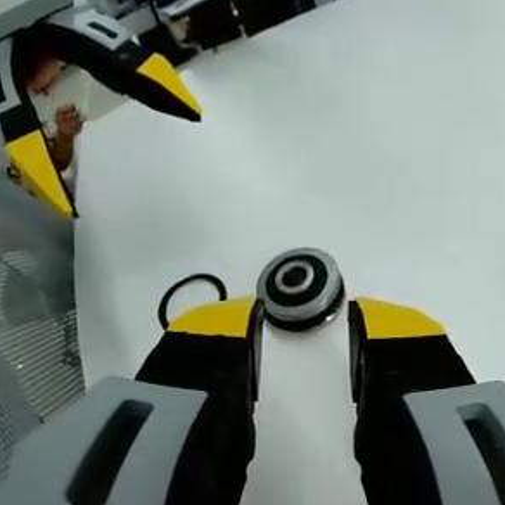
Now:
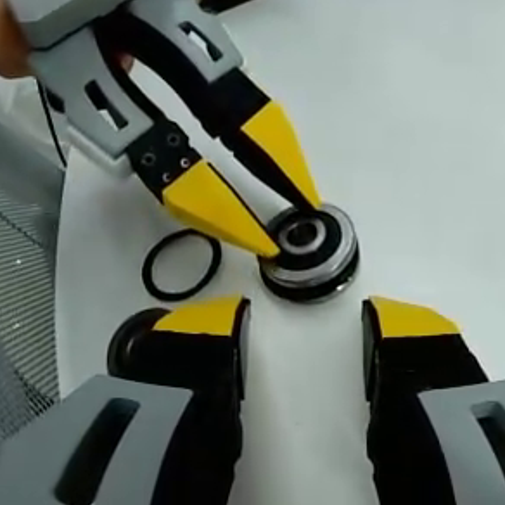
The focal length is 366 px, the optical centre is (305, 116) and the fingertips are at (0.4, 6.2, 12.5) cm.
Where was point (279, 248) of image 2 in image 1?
[275, 288]
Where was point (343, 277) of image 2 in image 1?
[331, 309]
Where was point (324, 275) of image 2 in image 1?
[315, 309]
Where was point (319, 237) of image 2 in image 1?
[308, 278]
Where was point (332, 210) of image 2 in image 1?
[320, 253]
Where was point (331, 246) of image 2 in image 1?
[319, 285]
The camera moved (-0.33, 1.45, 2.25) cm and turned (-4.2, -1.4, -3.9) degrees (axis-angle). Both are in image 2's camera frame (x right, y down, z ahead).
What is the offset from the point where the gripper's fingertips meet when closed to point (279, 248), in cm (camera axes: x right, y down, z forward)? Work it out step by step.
In image 1: (275, 288)
Lens distortion: too large to triangulate
Estimated depth ≈ 13.8 cm
Right of the camera ≈ -1.0 cm
Down from the camera ≈ 5.2 cm
From the fingertips = (right, down, depth) - fingertips = (-1.0, 5.2, 13.8) - (0.4, 6.2, 12.5) = (-1.4, -1.0, 1.3) cm
Between the fingers? maybe
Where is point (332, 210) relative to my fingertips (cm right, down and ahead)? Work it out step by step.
In image 1: (320, 253)
Lens distortion: too large to triangulate
Estimated depth ≈ 14.7 cm
Right of the camera = (x - centre x) * depth / focal length = (332 - 305) * 14.7 / 366 = 1.1 cm
Down from the camera = (y - centre y) * depth / focal length = (210 - 116) * 14.7 / 366 = 3.8 cm
From the fingertips = (right, down, depth) - fingertips = (1.1, 3.8, 14.7) - (0.4, 6.2, 12.5) = (0.7, -2.4, 2.2) cm
Between the fingers? no
